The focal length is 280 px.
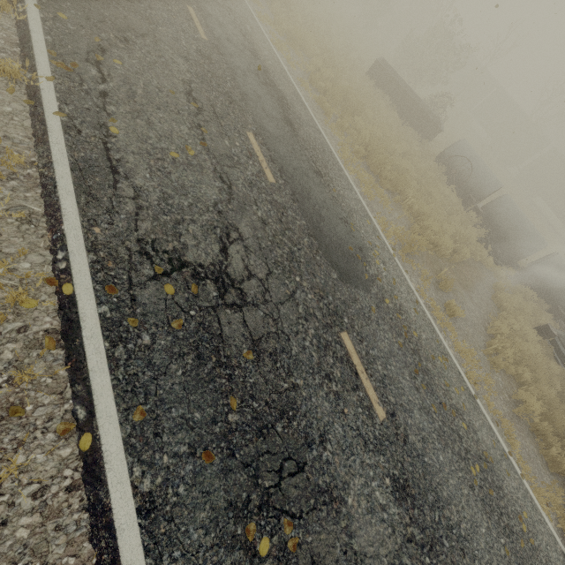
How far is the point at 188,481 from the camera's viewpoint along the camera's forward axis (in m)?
2.85

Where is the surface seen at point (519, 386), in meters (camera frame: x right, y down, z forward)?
(7.55, 3.30, 8.99)

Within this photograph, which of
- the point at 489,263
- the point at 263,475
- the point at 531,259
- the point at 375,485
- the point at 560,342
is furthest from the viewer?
the point at 531,259

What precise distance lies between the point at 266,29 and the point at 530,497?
1725 centimetres

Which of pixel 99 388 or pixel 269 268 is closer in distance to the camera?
pixel 99 388

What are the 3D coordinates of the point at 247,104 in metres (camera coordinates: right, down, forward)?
(-0.88, -4.51, 7.17)

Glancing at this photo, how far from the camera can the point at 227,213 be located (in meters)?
4.90

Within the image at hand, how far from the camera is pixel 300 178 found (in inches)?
271

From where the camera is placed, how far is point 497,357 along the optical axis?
28.8 feet

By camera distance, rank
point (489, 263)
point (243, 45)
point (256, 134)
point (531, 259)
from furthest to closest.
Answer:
point (531, 259)
point (489, 263)
point (243, 45)
point (256, 134)

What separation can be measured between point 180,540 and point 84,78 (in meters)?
6.56

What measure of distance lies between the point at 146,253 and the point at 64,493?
2577 millimetres

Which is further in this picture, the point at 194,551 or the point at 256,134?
the point at 256,134

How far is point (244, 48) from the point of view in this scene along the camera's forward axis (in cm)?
888

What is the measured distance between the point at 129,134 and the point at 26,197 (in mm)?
1902

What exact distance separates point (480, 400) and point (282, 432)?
6.17 metres

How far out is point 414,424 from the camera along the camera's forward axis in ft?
16.3

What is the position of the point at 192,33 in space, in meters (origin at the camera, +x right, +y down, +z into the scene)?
(-2.33, -6.47, 7.36)

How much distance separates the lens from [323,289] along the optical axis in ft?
17.5

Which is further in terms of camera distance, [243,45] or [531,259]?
[531,259]

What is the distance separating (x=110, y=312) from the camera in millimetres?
3223

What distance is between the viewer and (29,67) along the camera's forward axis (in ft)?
14.1

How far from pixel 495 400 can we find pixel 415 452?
4592mm
